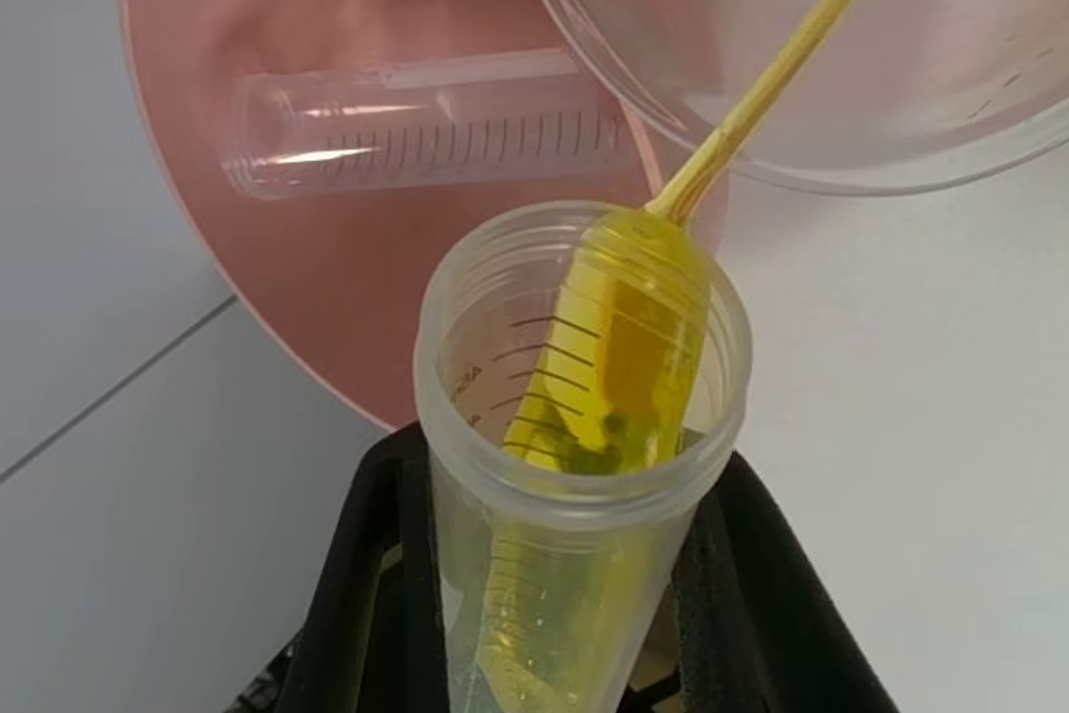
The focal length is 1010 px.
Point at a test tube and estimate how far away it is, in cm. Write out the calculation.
Location: (475, 119)
Opposite edges: (420, 63), (431, 185)
Span in pixels = sqrt((431 - 420)^2 + (185 - 63)^2) = 122 px
Actual span ≈ 2.8 cm
Distance = focal length * actual span / span in pixels = 1010 * 2.8 / 122 = 23.2 cm
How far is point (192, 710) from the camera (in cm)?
68.3
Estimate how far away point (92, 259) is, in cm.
36.2
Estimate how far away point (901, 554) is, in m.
0.303
